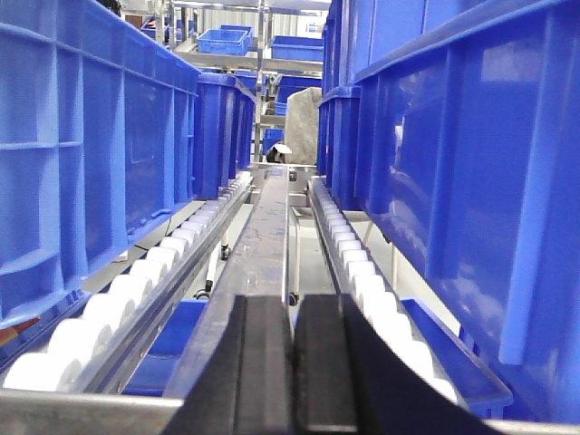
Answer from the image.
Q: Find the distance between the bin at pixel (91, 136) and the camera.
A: Somewhere near 11 inches.
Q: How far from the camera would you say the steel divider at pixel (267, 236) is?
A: I'd estimate 15 inches.
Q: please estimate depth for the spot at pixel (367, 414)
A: 3 inches or so.
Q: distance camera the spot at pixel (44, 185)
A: Somewhere near 9 inches.
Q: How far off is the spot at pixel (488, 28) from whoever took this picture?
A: The depth is 8 inches.
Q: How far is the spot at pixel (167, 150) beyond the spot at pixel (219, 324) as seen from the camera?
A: Estimated 8 inches.
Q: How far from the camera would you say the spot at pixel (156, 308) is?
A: The depth is 12 inches.
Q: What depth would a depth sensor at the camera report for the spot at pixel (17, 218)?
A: Close to 8 inches.
